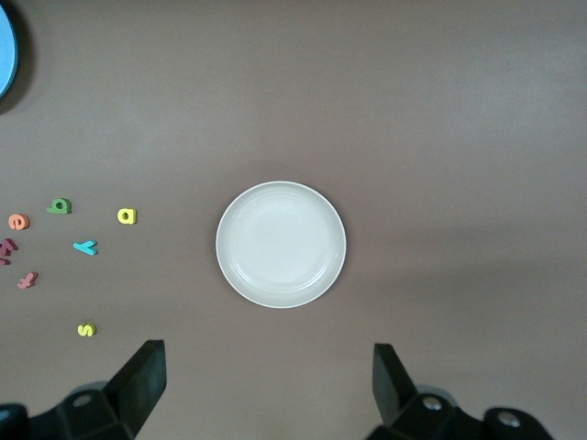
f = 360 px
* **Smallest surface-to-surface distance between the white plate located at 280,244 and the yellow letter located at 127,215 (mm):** 134
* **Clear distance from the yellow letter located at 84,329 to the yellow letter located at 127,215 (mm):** 185
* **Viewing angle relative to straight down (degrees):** 9
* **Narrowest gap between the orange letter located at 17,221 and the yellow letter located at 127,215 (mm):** 147
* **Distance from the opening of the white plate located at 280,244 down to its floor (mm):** 18
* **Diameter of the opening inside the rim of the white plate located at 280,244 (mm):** 188
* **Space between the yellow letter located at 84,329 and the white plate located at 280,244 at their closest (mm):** 248
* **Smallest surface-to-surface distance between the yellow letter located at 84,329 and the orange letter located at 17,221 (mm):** 180
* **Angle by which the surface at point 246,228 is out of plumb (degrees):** 80
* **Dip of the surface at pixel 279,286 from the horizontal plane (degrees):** 16
